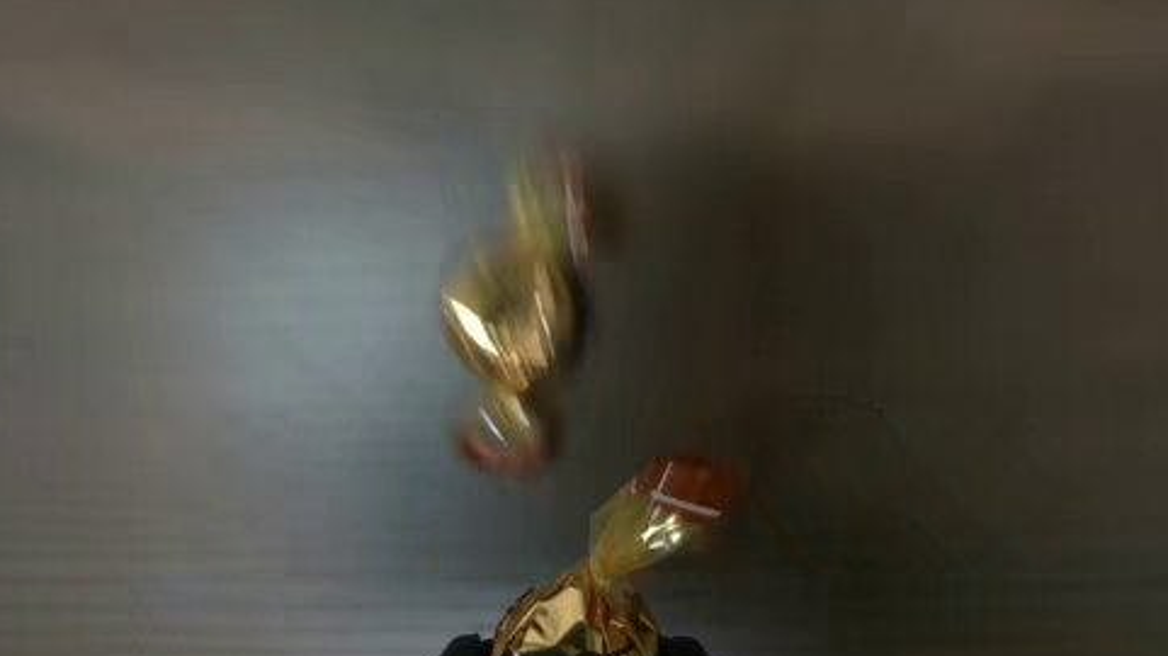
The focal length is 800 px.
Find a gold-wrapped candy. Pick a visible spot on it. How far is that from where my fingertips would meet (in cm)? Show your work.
Where the fingertips would meet: at (593, 641), depth ≈ 9.9 cm
Gold-wrapped candy: at (576, 642), depth ≈ 8.5 cm
Ahead = object depth − fingertip depth = 8.5 − 9.9 = -1.4 cm
Right of the fingertips ≈ -0.2 cm
Down from the fingertips ≈ -0.4 cm
Straight-line distance = √(ahead² + right² + down²) = √((-1.4)² + (-0.2)² + (-0.4)²) = 1.5 cm
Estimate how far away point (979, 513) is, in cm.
14.5
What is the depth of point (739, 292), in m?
0.139
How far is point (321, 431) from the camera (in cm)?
14.4
